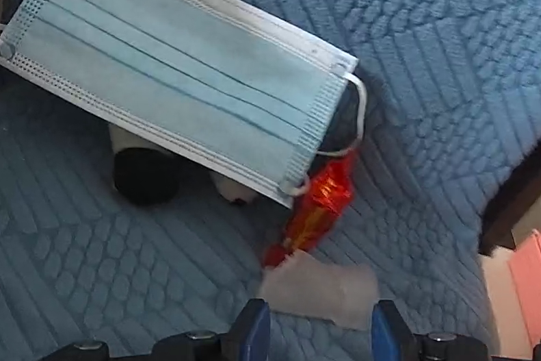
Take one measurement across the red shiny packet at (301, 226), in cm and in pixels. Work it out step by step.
Real size: about 7.7 cm
Opposite edges: (271, 266), (354, 158)
Size in the image = sqrt((354 - 271)^2 + (266 - 158)^2) = 136 px
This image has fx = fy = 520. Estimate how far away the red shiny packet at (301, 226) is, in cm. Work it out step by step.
Depth = focal length * real size / size in the image = 520 * 7.7 / 136 = 29.4 cm
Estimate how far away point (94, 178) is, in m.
0.259
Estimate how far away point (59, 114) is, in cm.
27.0
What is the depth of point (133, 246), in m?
0.245
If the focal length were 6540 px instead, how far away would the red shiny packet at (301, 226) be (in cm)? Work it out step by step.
Depth = focal length * real size / size in the image = 6540 * 7.7 / 136 = 370.3 cm
